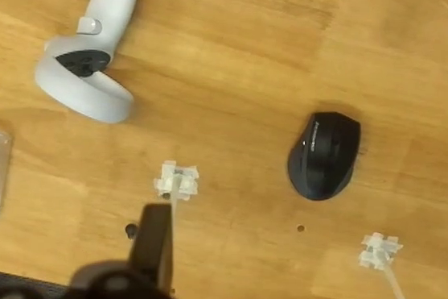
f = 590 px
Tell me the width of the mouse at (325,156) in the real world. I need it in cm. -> 6.8 centimeters
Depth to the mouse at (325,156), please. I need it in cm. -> 61.3 centimeters
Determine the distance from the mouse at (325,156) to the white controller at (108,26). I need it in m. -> 0.254 meters
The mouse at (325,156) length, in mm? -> 100 millimeters
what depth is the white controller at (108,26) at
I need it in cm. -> 54.5 centimeters
